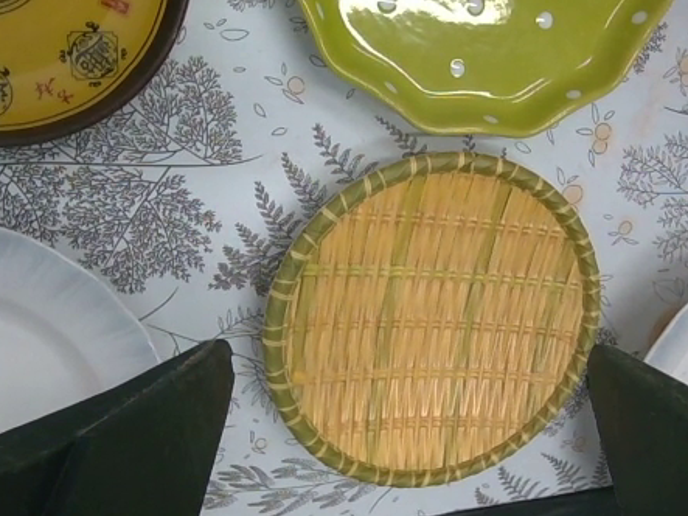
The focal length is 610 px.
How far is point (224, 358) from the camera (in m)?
0.148
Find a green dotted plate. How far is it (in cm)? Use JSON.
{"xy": [491, 19], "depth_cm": 27.7}
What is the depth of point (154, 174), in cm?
26.0
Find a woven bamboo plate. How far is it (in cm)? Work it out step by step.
Position in the image: (432, 316)
Opposite edges: (306, 445), (558, 192)
Apparent size = √((558 - 306)² + (445 - 192)²) = 357 px
Real size ≈ 17.5 cm
Depth = focal length · real size / apparent size = 610 · 17.5 / 357 = 29.9 cm
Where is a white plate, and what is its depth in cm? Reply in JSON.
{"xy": [31, 338], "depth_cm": 25.7}
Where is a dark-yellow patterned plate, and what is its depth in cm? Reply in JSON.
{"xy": [59, 0], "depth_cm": 22.6}
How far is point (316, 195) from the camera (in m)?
0.285
